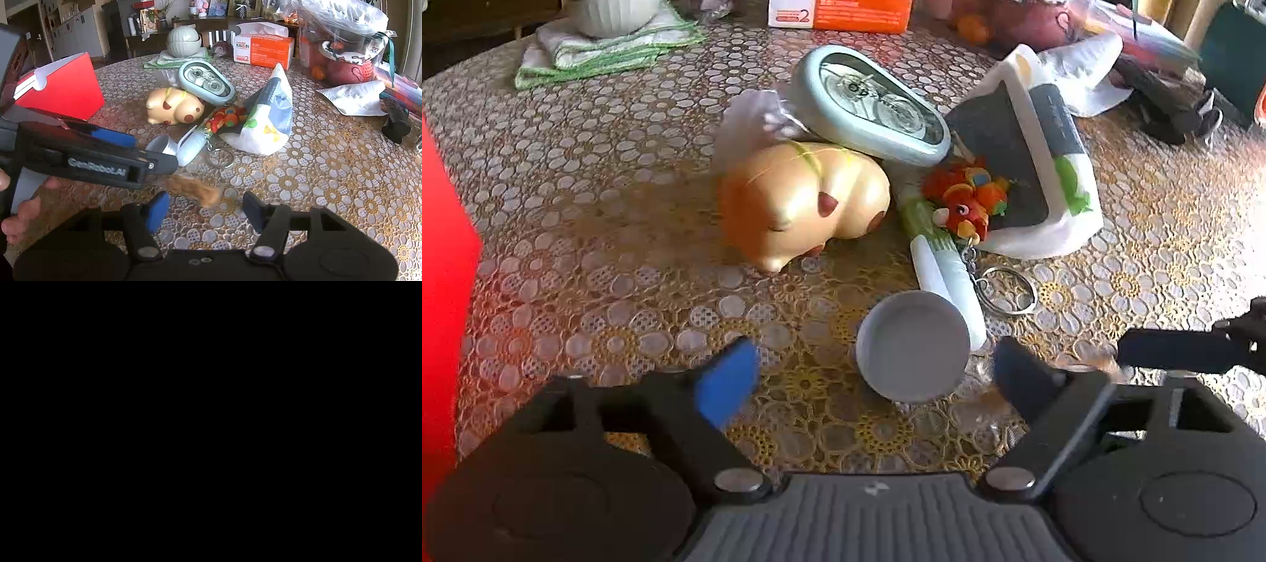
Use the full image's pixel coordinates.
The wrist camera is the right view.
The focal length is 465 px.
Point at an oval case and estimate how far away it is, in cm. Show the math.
Location: (871, 103)
Endpoints: (796, 66), (937, 163)
Span in pixels = sqrt((937 - 796)^2 + (163 - 66)^2) = 171 px
Real span: about 7.7 cm
Depth = focal length * real span / span in pixels = 465 * 7.7 / 171 = 20.9 cm
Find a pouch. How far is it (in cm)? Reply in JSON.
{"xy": [1035, 166], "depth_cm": 20.6}
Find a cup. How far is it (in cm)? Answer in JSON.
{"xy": [913, 346], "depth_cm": 15.2}
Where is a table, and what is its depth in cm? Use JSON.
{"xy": [590, 205], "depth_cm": 20.4}
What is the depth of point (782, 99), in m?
0.184
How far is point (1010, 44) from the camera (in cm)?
41.1
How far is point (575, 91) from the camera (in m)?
0.280
